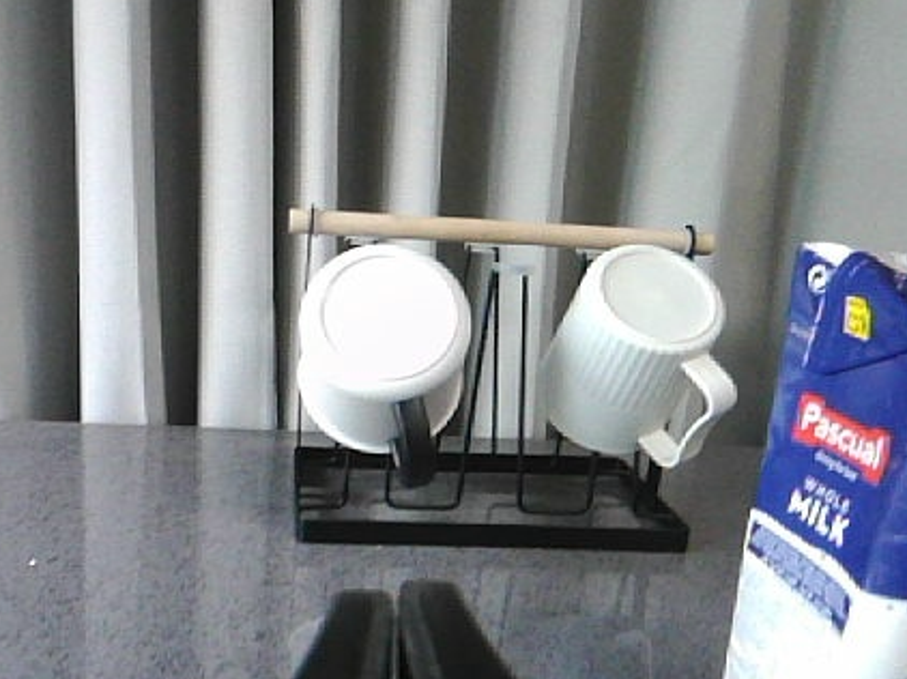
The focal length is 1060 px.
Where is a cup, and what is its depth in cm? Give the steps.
Position in the image: (624, 359)
Endpoints: (603, 451), (696, 265)
Span in the image = sqrt((696 - 603)**2 + (451 - 265)**2) = 208 px
Real span ~ 11.4 cm
Distance from the camera = focal length * real span / span in the image = 1060 * 11.4 / 208 = 58.1 cm
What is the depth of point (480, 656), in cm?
9.5
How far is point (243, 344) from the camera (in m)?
0.741
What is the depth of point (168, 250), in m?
0.735
